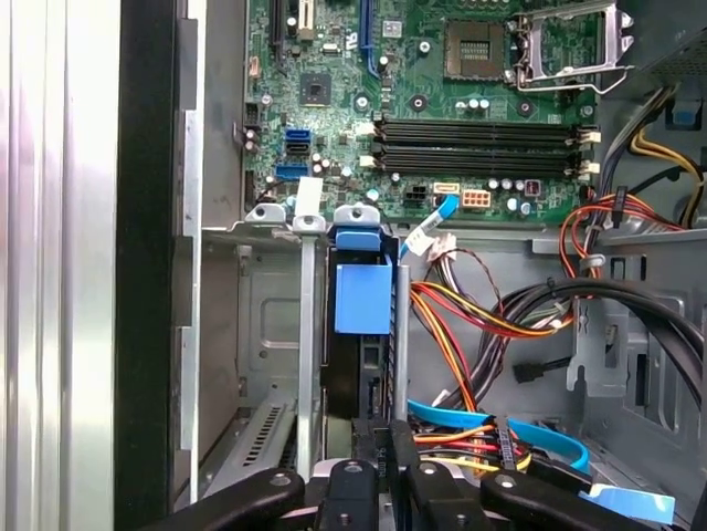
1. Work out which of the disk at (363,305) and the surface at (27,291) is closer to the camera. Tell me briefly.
Looks like the disk at (363,305).
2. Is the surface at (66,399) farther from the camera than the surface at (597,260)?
Yes.
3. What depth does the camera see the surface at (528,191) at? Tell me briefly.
About 30.8cm.
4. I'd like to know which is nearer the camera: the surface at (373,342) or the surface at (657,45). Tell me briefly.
It's the surface at (373,342).
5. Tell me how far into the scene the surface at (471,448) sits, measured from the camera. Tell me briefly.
Looks like 17.2cm.
